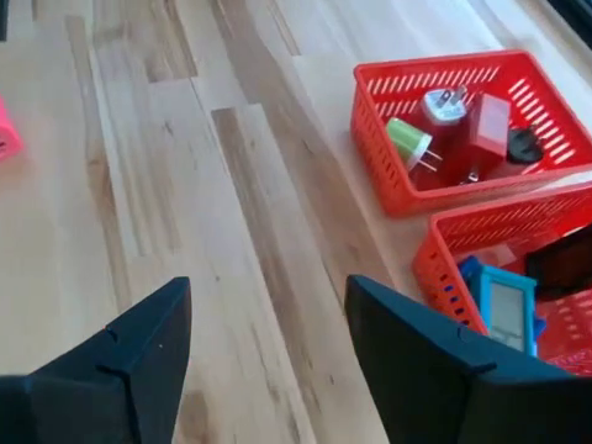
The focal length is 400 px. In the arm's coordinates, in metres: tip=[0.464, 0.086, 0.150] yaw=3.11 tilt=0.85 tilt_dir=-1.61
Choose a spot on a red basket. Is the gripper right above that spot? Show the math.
Red basket: at (503, 73)
Where the gripper would land: (250, 369)
Error right in the picture ≈ 0.208 m
Error up in the picture ≈ 0.227 m
Picture right, in the arm's axes = (cos(yaw), sin(yaw)) = (cos(3.11), sin(3.11)) = (-1.000, 0.032)
Picture up, in the arm's axes = (-sin(yaw), cos(yaw)) = (-0.032, -1.000)
Move = error right * picture right + error up * picture up = 0.208 * (-1.000, 0.032) + 0.227 * (-0.032, -1.000) = (-0.215, -0.220) m
New position = tip + move = (0.464, 0.086) + (-0.215, -0.220) = (0.249, -0.134) m
Distance to move = sqrt((-0.215)^2 + (-0.220)^2) = 0.308 m
Lined up (within 0.02 m)? 0.308 >= 0.02, so no
